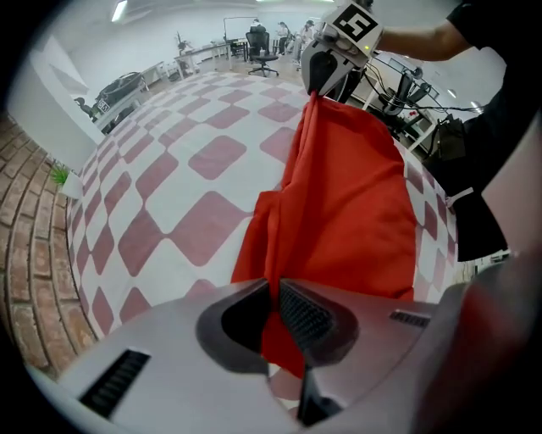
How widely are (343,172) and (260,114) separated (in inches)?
7.78

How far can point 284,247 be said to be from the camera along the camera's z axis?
4.71 inches

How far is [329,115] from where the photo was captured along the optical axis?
18.9 cm

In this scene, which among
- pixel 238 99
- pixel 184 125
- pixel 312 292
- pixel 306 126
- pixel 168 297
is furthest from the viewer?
pixel 238 99

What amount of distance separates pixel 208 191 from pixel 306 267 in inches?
5.76

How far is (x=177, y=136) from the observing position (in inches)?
7.40

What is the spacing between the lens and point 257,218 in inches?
5.24

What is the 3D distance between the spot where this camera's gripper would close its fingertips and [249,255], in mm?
36

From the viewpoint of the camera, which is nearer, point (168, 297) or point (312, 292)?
point (312, 292)

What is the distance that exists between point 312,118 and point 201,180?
19.0 cm

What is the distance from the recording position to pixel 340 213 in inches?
5.43

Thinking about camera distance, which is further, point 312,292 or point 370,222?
point 370,222

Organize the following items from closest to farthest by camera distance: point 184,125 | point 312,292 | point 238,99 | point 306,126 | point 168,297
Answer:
point 312,292 < point 168,297 < point 306,126 < point 184,125 < point 238,99

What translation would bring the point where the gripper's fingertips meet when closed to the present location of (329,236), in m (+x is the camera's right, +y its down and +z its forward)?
(0.056, -0.031, 0.021)

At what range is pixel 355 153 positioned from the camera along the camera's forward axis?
16.7cm

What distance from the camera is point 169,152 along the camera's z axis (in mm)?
174

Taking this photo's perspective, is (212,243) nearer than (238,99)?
Yes

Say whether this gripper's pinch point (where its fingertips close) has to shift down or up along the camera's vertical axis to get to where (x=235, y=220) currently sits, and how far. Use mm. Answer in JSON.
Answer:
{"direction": "up", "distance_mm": 48}

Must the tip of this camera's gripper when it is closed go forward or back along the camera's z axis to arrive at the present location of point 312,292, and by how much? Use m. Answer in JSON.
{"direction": "back", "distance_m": 0.037}

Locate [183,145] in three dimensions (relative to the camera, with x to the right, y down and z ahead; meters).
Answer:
(-0.151, -0.123, 0.180)

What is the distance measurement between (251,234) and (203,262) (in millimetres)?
63

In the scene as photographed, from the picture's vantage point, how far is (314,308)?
0.060m

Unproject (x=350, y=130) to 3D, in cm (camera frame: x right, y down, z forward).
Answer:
(14.5, -15.6, 18.6)

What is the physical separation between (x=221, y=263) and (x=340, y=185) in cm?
16.8

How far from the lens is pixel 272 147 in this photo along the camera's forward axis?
0.615 ft

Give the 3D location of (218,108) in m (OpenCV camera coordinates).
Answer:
(-0.115, -0.236, 0.221)

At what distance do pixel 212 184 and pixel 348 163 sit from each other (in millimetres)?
191
